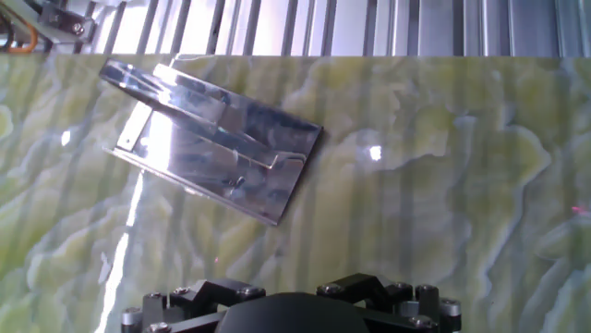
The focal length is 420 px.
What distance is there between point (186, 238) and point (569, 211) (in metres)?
0.306

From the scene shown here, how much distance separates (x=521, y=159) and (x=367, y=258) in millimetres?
144

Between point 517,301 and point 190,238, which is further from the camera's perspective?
point 190,238

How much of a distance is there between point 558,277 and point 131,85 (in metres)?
0.346

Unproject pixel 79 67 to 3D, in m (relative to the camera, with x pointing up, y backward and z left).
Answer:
(0.101, -0.450, 0.234)

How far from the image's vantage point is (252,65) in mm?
411

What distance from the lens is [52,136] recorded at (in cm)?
42.8

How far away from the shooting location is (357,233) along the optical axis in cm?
33.8

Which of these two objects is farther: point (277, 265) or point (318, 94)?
point (318, 94)

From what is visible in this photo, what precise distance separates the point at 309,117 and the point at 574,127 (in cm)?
21.5

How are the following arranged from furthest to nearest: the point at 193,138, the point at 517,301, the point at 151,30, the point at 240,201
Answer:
the point at 151,30, the point at 193,138, the point at 240,201, the point at 517,301

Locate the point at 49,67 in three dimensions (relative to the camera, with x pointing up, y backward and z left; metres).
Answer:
(0.103, -0.458, 0.272)

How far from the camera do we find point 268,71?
405 millimetres

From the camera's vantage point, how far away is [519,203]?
1.055ft

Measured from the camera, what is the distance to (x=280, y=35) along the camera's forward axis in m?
0.419

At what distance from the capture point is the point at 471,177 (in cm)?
33.5

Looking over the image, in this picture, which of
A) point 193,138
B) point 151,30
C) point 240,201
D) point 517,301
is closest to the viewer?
point 517,301

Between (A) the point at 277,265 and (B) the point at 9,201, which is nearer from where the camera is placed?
(A) the point at 277,265

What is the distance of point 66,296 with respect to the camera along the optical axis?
1.210ft

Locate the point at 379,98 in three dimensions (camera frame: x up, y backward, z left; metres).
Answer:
(0.057, -0.373, -0.072)

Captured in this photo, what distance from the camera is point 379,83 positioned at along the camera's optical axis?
1.240ft

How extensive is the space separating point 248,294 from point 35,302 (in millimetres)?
329

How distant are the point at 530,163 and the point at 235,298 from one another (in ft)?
0.921
